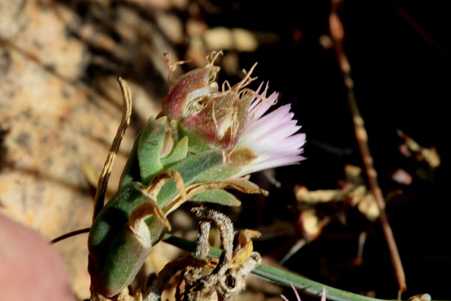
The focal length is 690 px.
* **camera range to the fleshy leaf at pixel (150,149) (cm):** 10.4
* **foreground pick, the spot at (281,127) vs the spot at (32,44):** spot at (281,127)
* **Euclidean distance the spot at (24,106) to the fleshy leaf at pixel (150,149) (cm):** 4.6
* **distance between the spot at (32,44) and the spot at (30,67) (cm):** 0.5
